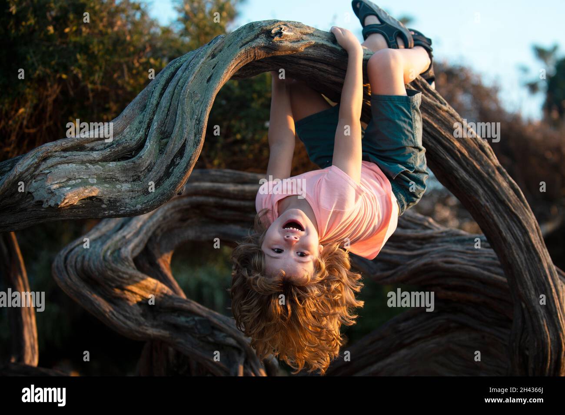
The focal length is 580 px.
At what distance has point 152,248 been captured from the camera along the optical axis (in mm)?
4723

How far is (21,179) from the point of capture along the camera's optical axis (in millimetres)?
2312

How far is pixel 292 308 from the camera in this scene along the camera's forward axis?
9.70ft

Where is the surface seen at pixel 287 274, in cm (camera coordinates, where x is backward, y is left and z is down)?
(-291, -2, 33)

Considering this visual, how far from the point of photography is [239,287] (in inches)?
123

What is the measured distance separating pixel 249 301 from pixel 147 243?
1.90 metres

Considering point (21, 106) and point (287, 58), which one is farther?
point (21, 106)

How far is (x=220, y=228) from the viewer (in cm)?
497

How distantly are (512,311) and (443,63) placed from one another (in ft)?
27.2

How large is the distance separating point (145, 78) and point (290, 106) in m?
2.03

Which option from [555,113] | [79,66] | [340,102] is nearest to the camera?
[340,102]

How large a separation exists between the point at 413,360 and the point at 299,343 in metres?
2.31

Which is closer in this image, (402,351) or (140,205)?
(140,205)

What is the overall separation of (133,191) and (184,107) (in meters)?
0.46

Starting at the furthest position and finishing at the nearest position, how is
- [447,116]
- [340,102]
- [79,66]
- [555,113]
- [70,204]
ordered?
[555,113], [79,66], [447,116], [340,102], [70,204]

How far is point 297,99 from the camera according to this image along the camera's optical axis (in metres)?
3.45

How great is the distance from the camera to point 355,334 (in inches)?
417

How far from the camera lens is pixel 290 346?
3062 millimetres

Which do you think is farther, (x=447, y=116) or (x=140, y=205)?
(x=447, y=116)

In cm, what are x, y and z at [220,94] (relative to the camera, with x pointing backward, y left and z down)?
(-545, 58, -106)

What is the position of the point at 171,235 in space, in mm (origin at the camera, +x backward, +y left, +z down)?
(-4875, 926, 238)

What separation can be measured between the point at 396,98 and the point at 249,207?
2.04m

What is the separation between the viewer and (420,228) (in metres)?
5.02
